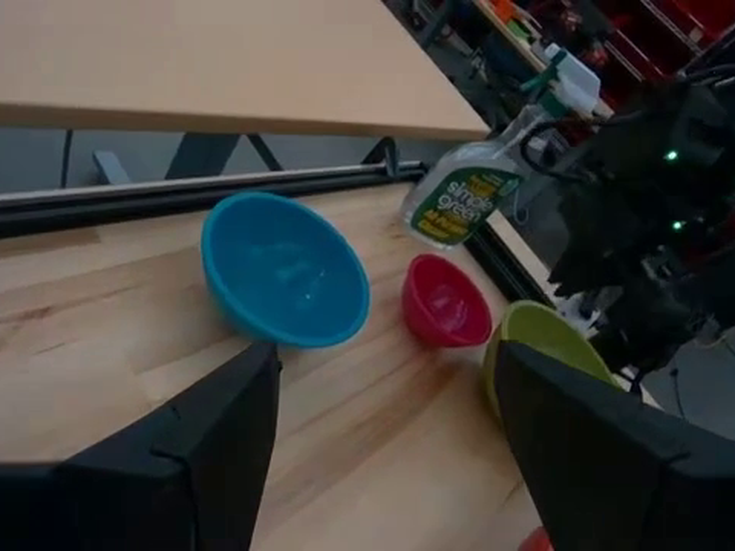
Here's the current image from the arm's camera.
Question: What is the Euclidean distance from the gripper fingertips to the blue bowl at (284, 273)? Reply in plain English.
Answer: 14.2 inches away.

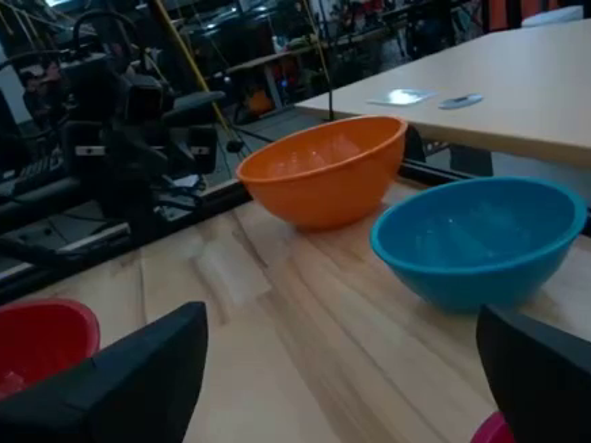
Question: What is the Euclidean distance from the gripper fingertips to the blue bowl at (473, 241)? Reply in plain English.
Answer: 11.8 inches away.

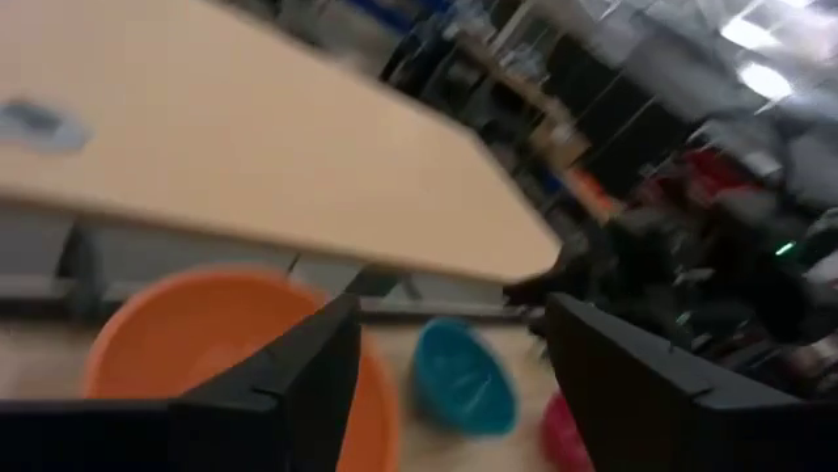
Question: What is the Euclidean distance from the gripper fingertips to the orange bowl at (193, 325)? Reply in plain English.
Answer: 11.9 inches away.

